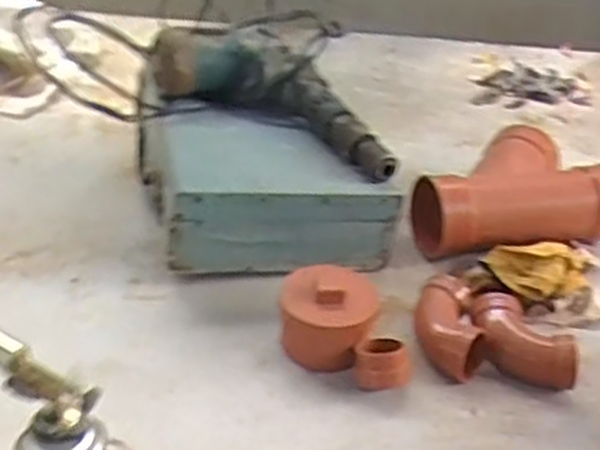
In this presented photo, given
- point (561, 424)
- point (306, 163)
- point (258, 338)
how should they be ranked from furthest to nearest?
point (306, 163) → point (258, 338) → point (561, 424)

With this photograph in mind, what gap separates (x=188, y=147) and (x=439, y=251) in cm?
36.6

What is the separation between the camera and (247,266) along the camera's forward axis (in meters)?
1.005

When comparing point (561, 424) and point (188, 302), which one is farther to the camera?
point (188, 302)

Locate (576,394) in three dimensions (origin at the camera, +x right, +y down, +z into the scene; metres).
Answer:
(0.304, 0.187, 0.875)

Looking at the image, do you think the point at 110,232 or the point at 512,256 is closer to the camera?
the point at 512,256

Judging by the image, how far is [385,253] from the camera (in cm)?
103.5

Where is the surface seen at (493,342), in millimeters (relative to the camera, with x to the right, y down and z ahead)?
(216, 131, 886)

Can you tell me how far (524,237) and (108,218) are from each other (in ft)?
1.867

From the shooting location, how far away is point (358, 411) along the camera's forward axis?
844 millimetres

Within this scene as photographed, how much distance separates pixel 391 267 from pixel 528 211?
0.195 m

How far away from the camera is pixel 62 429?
22.62 inches

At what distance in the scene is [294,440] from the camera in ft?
2.663

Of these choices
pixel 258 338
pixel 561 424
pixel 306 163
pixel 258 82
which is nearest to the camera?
pixel 561 424

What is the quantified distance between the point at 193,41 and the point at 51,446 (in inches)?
26.05

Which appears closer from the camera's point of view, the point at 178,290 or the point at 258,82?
the point at 178,290

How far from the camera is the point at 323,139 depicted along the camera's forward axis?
3.541ft

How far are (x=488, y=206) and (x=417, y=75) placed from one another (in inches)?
22.25

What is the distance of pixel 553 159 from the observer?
3.778 feet

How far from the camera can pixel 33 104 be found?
134.5cm

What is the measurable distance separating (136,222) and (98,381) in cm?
30.9

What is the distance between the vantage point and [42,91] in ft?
4.495

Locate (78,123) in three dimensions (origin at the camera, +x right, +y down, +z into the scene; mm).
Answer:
(-362, -166, 1324)
